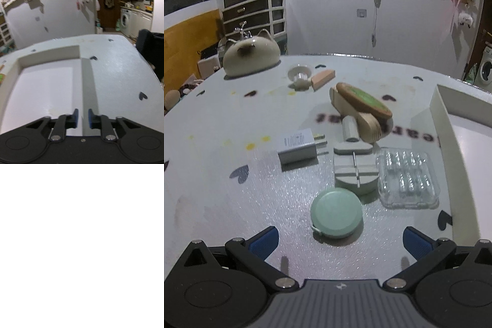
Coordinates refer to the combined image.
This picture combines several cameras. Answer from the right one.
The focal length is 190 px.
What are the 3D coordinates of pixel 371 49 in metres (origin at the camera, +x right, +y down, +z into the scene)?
(0.246, -0.709, 0.980)

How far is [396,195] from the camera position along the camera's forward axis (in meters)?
0.196

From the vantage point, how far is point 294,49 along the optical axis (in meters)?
1.097

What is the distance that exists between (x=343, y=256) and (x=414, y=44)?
3.847 ft

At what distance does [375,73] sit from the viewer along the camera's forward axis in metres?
0.428

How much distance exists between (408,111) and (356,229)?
0.798 feet

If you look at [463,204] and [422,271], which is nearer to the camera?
[422,271]

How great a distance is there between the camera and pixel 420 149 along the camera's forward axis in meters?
0.247

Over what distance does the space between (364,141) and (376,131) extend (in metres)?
0.023

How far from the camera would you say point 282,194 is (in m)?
0.206

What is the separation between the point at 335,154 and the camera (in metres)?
0.224

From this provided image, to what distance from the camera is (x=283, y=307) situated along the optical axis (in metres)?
0.044

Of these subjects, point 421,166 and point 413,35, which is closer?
point 421,166

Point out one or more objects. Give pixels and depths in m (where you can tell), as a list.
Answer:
- wooden roller [368,126]: 0.232 m
- tabletop [215,176]: 0.229 m
- clear blister pack [408,178]
- grey charger [298,149]: 0.224 m
- round mint-green case [336,213]: 0.172 m

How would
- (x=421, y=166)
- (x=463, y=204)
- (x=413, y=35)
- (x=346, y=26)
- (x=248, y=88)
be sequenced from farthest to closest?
(x=346, y=26) → (x=413, y=35) → (x=248, y=88) → (x=421, y=166) → (x=463, y=204)

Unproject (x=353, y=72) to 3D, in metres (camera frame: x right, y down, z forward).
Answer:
(0.061, -0.232, 0.430)

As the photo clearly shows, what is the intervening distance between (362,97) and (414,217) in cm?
18.1

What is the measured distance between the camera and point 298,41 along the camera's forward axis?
3.453ft
